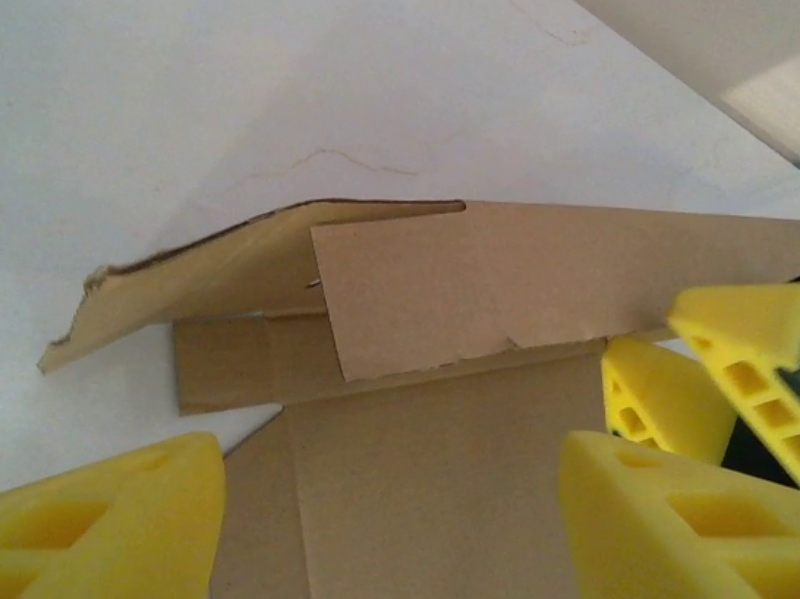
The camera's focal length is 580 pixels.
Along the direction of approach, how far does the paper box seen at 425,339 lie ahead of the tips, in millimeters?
Roughly 61 millimeters.
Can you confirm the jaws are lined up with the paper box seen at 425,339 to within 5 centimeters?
Yes.
